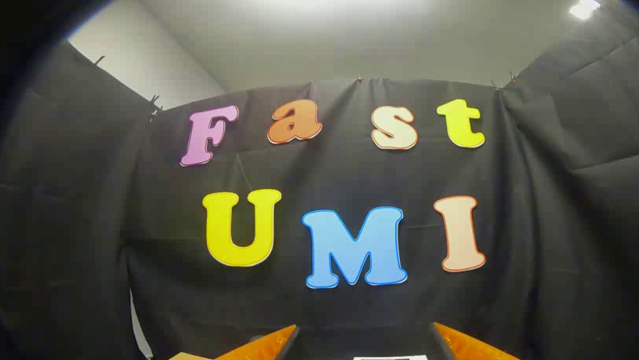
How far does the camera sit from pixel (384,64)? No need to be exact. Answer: About 260 centimeters.
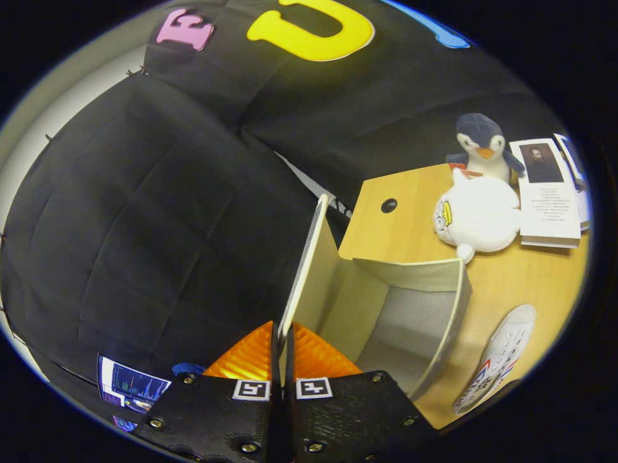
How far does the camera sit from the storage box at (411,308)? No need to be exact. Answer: About 38 centimeters.
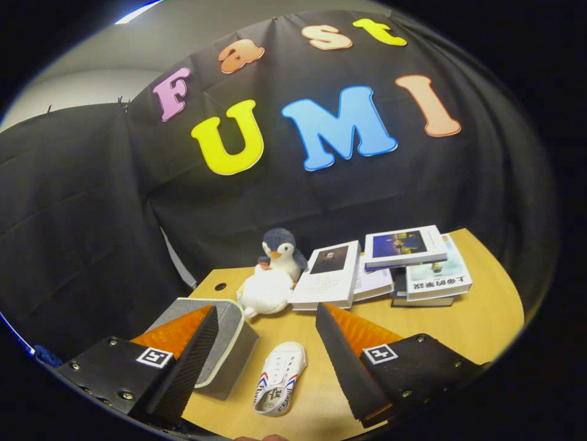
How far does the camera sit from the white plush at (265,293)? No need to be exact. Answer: About 52 centimeters.
